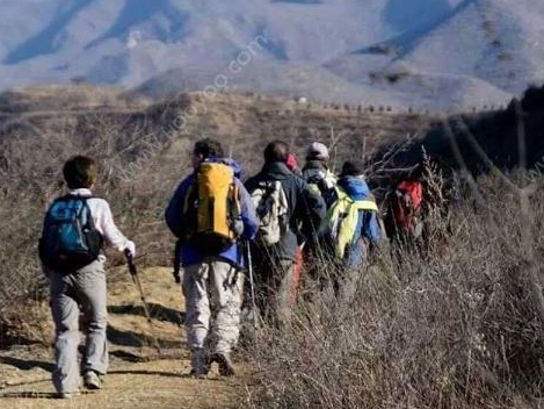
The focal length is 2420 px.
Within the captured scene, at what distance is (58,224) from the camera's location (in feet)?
52.1

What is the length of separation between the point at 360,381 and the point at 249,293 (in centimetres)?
619

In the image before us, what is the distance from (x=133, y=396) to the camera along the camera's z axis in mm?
15634

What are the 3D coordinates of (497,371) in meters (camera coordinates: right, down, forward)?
(1.11, 0.82, 11.91)

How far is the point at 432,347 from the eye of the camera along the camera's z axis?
1201 centimetres

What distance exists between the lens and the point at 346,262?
18.2 m

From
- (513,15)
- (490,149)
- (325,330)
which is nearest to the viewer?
(325,330)

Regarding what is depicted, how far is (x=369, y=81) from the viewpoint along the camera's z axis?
48.7 ft

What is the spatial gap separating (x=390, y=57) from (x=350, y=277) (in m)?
2.26

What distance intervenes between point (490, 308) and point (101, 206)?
4076 mm

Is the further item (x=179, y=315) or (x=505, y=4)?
(x=179, y=315)

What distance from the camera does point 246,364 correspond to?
16.6m

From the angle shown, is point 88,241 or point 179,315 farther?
point 179,315

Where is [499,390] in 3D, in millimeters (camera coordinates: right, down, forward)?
(1035, 847, 10988)

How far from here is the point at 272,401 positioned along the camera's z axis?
1302 cm

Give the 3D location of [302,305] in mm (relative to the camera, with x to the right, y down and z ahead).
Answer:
(190, 633, 15235)

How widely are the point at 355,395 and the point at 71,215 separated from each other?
173 inches

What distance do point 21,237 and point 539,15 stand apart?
5005 millimetres

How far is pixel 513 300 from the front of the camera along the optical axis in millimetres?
12744

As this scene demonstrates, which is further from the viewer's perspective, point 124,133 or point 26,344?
point 124,133

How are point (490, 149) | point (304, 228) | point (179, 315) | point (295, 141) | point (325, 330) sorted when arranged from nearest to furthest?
point (325, 330), point (304, 228), point (179, 315), point (295, 141), point (490, 149)

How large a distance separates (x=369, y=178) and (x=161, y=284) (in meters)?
2.56

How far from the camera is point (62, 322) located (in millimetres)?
16104
